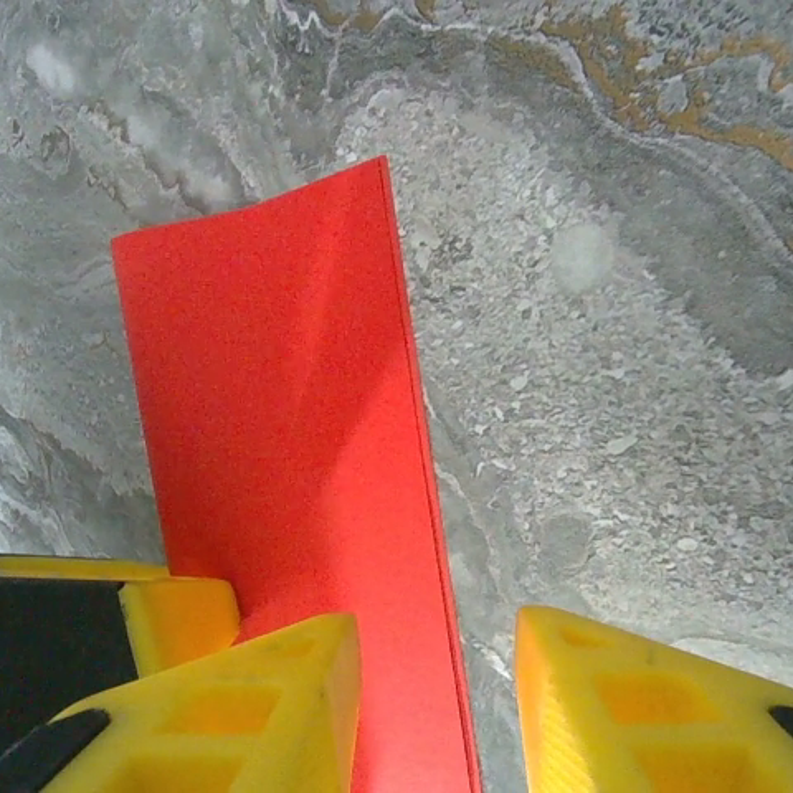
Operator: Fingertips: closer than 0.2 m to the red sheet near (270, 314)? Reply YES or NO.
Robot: YES
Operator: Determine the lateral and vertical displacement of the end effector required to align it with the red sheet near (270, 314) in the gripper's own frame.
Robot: left by 0.042 m; up by 0.020 m
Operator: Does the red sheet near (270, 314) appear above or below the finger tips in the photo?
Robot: above
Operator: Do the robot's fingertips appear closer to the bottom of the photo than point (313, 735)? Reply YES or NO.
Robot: NO
